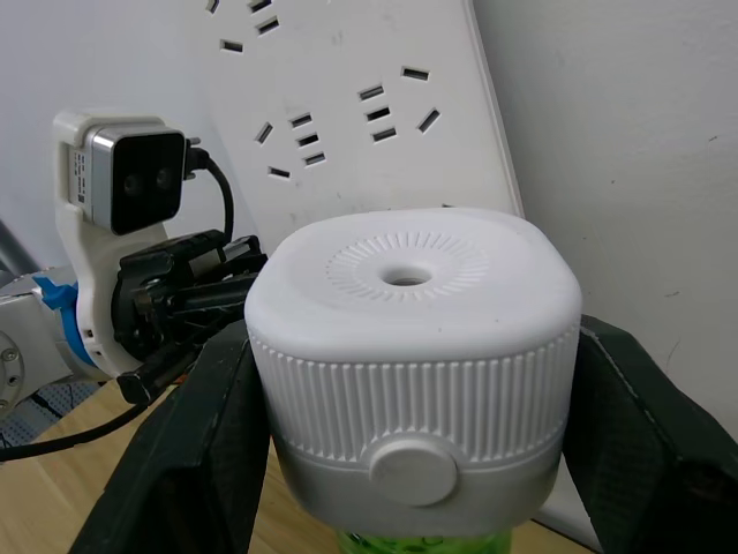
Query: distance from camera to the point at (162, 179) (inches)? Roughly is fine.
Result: I'd estimate 7 in.
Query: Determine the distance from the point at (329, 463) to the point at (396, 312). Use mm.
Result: It's about 27 mm.
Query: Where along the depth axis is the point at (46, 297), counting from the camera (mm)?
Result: Roughly 204 mm from the viewpoint.
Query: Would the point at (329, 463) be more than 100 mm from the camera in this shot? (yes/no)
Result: No
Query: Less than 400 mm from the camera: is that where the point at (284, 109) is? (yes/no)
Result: Yes
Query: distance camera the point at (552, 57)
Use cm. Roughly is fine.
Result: The camera is 19 cm from the point at (552, 57).
